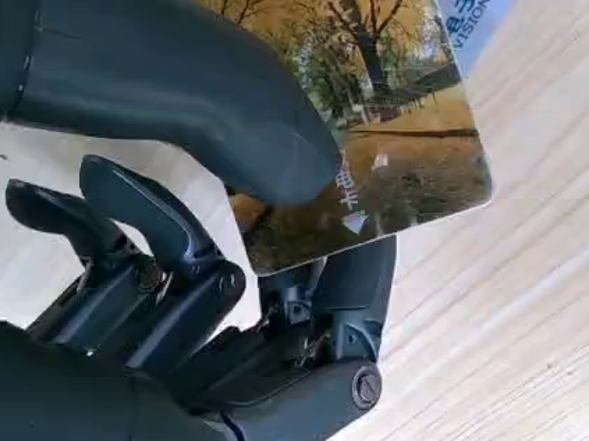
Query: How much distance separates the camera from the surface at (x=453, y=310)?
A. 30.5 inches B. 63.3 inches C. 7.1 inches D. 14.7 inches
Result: C.
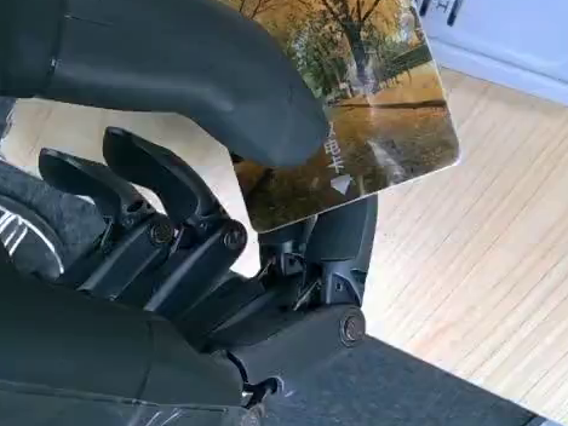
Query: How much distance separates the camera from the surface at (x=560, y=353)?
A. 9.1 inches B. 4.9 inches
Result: A.
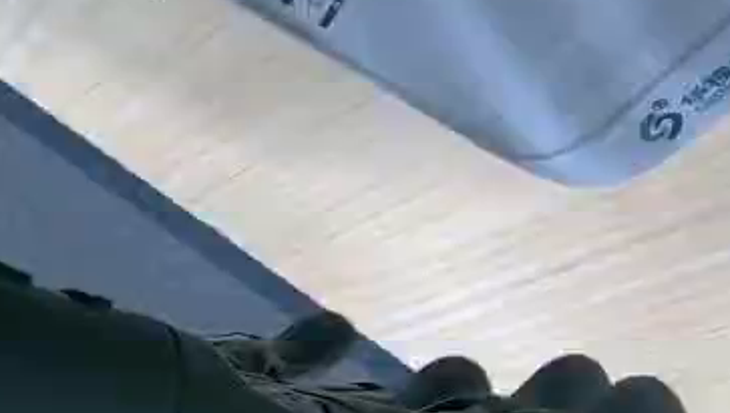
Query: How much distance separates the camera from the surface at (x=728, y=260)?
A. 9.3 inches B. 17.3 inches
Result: A.
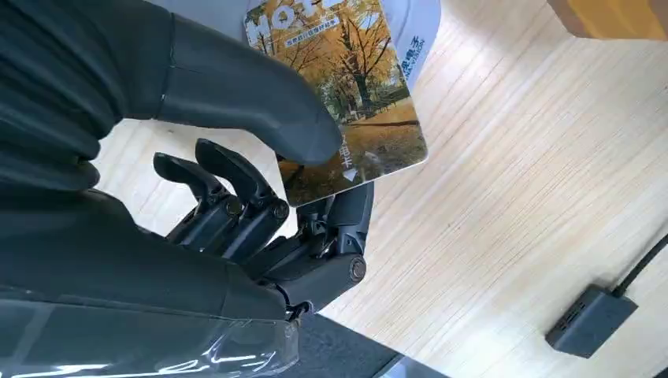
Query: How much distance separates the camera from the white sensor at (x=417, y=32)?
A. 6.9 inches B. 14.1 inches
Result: A.
